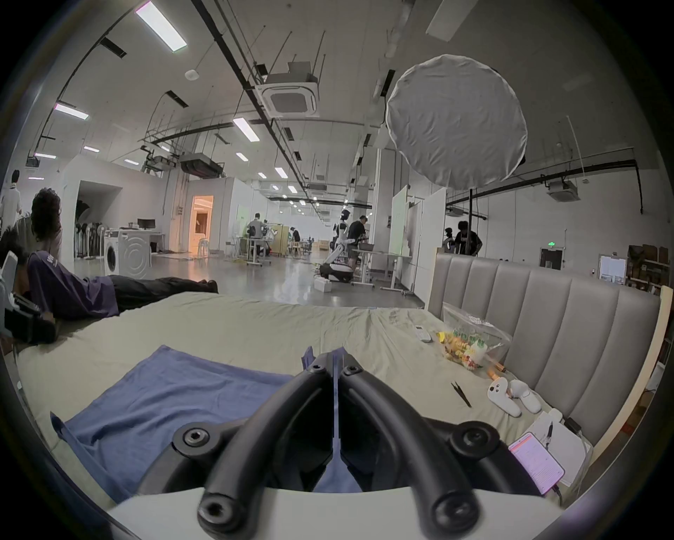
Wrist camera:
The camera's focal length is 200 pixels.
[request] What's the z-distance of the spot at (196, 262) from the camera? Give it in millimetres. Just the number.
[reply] 4797
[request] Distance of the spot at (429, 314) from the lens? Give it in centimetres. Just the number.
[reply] 101.1
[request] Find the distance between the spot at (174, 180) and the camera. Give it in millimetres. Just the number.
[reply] 5220
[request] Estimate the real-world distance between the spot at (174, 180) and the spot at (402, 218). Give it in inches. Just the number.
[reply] 306.9
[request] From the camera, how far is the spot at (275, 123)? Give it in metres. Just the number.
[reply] 4.524
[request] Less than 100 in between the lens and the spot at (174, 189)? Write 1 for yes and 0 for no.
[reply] 0
